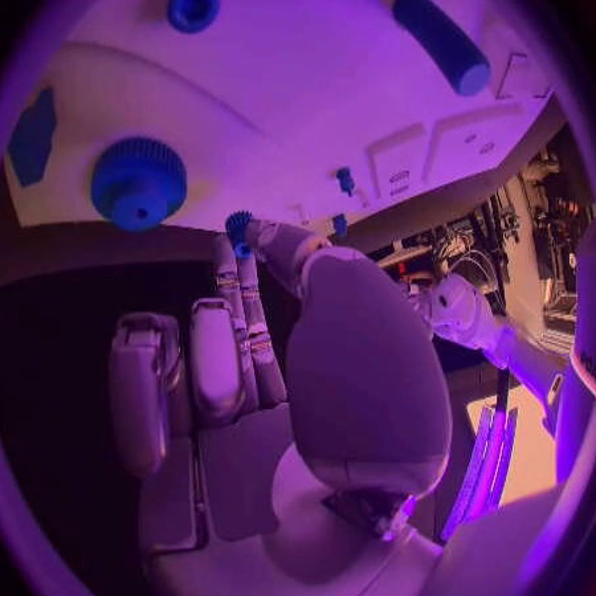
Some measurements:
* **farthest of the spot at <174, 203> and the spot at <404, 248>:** the spot at <404, 248>
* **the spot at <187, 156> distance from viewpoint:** 8.3 cm
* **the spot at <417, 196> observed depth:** 24.7 cm
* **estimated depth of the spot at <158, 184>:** 7.2 cm
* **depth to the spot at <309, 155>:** 12.1 cm
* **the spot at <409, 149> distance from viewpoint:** 12.2 cm
